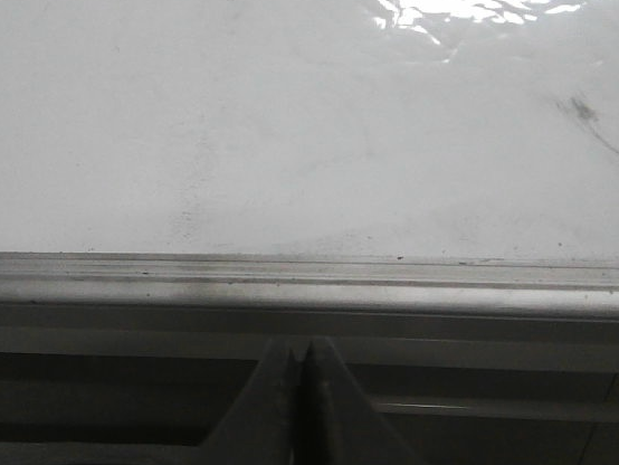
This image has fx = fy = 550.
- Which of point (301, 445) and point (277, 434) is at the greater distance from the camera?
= point (301, 445)
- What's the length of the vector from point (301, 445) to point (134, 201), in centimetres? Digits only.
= 14.8
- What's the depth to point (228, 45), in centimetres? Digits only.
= 22.4
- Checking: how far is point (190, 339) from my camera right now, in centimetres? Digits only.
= 22.4
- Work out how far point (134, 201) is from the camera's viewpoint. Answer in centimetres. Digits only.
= 22.2
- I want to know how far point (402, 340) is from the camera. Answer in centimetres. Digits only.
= 21.6
